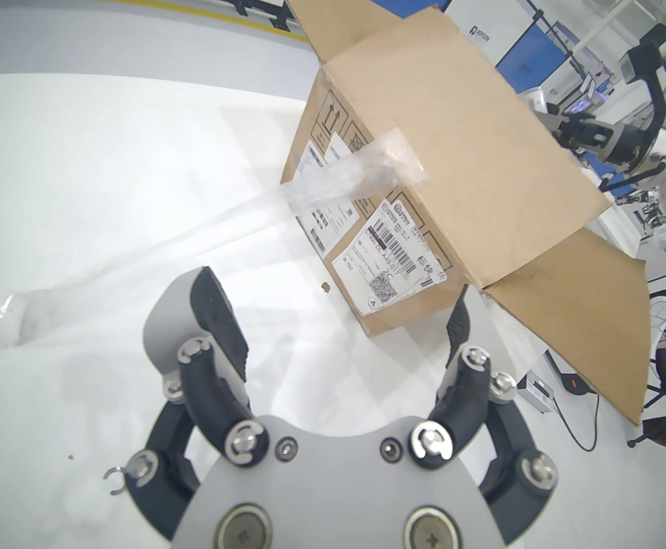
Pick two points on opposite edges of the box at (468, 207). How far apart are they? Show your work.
Physical span ~ 23.8 cm
Edge pixels: (349, 304), (552, 139)
Span in the image = sqrt((552 - 349)**2 + (304 - 139)**2) = 262 px
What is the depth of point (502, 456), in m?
0.071
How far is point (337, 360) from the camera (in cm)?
27.6
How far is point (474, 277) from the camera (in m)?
0.169
